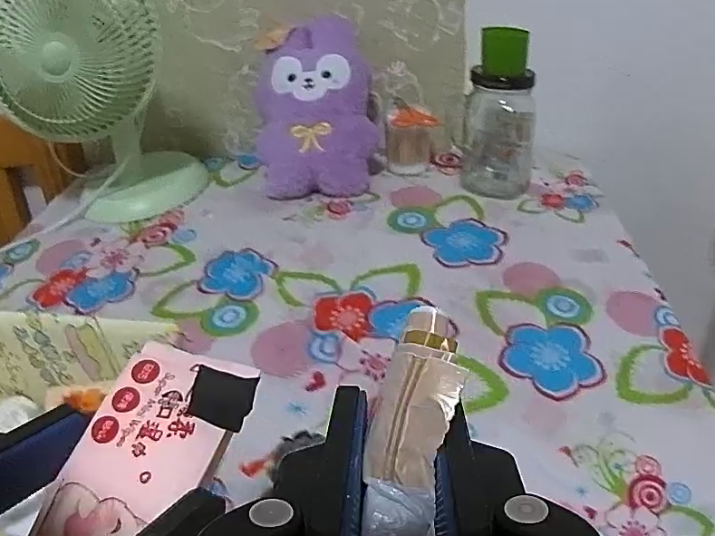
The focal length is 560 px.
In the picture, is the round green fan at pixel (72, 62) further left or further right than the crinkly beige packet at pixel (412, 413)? left
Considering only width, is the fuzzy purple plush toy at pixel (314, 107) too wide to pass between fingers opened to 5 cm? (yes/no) yes
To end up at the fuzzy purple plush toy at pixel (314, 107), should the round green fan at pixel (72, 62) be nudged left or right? right
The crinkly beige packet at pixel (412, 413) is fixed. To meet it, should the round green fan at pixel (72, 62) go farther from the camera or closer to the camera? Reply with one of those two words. closer
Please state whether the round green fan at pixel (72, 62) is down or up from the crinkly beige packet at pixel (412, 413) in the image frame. up
